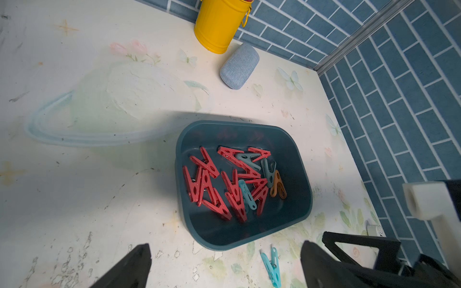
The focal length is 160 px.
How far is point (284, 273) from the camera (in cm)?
29.7
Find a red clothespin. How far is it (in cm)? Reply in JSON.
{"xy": [207, 165], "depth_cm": 27.6}
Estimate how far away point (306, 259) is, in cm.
8.5
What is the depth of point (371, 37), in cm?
56.3
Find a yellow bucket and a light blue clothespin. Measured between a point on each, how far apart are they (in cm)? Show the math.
Yellow bucket: pixel (221, 14), depth ≈ 32.3 cm
Light blue clothespin: pixel (248, 199), depth ≈ 28.4 cm
Gap across the image ≈ 34.0 cm
Depth gap = 32.3 − 28.4 = 3.9 cm
Distance = √(gap across the image² + depth gap²) = √(34.0² + 3.9²) = 34.2 cm
